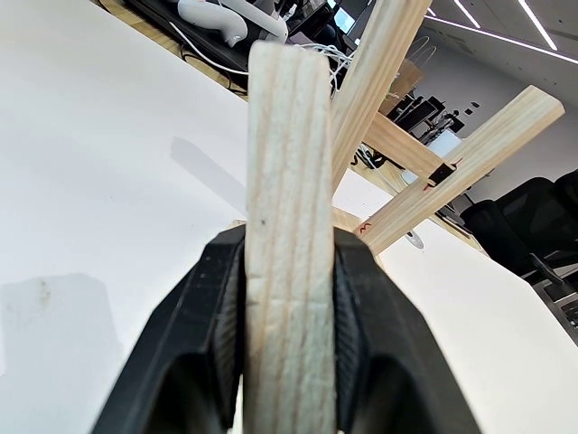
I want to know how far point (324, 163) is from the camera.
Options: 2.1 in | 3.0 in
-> 3.0 in
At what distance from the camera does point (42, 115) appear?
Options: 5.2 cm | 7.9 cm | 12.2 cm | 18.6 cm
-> 18.6 cm
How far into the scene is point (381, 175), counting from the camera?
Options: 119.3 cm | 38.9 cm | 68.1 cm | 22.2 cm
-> 68.1 cm
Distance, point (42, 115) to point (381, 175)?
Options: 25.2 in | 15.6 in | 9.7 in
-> 25.2 in
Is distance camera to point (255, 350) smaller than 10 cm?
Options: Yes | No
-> Yes
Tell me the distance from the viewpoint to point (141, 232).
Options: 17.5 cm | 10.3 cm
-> 17.5 cm
